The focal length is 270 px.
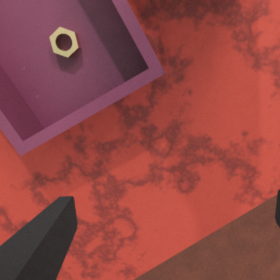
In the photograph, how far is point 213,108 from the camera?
0.619ft

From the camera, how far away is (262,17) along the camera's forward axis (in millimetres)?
172

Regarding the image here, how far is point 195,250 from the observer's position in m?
1.024

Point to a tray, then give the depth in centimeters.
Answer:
[48, 77], 18.5 centimeters

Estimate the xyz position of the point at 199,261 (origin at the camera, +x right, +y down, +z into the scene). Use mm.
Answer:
(236, 477, 1036)

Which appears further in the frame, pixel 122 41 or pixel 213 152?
pixel 213 152

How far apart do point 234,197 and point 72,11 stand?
17.7cm

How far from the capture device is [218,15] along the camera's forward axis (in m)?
0.173

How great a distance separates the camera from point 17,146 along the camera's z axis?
162mm

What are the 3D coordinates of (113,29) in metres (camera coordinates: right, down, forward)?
(-0.017, -0.072, 0.175)

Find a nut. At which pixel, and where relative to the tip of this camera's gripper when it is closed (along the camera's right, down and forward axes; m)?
(56, 42), offset (-0.065, -0.085, 0.082)

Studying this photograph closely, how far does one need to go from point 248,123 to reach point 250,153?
0.023 m

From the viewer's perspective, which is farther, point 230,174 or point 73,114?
point 230,174

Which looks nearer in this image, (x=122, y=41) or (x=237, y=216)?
(x=122, y=41)

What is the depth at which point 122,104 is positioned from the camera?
0.191 m

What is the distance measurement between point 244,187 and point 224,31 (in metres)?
0.117

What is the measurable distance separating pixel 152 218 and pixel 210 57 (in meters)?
0.130

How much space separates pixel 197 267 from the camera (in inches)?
41.10

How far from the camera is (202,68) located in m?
0.182
